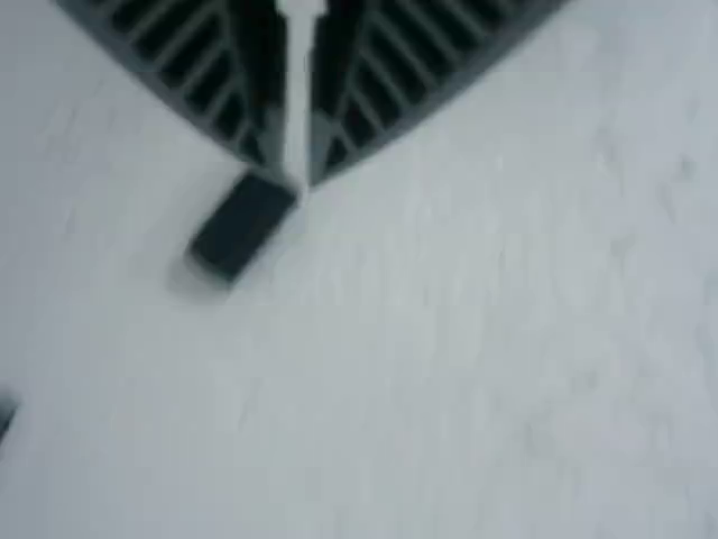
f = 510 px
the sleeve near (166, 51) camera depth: Sleeve not visible.
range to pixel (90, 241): 307 millimeters.
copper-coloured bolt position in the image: Not in this picture.
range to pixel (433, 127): 300 millimeters.
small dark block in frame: Yes.
